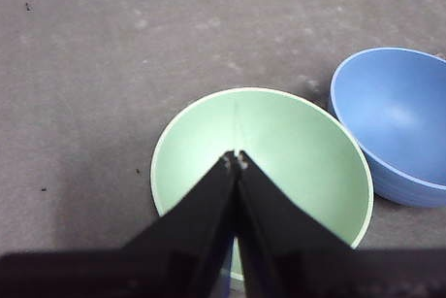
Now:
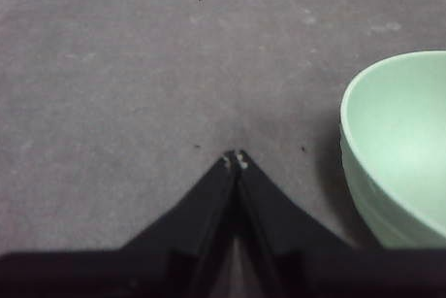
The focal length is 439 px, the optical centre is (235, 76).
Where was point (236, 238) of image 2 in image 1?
on the gripper
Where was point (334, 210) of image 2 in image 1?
hidden
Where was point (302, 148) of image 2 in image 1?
[137, 170]
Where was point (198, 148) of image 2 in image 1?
[44, 191]
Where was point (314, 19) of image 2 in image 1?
[145, 22]
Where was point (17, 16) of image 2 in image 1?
out of view
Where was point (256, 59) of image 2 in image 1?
[92, 80]
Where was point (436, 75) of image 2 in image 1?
[229, 107]
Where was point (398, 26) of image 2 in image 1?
[218, 21]
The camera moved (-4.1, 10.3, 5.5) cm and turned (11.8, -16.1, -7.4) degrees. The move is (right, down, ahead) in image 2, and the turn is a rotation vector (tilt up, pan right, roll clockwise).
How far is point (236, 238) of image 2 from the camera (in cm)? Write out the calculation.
Match in image 1: it moves with the camera, so can't triangulate
Depth by eye ≈ 12.0 cm
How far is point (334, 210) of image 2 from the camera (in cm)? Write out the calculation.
Match in image 1: hidden, so can't triangulate
Depth by eye ≈ 26.6 cm
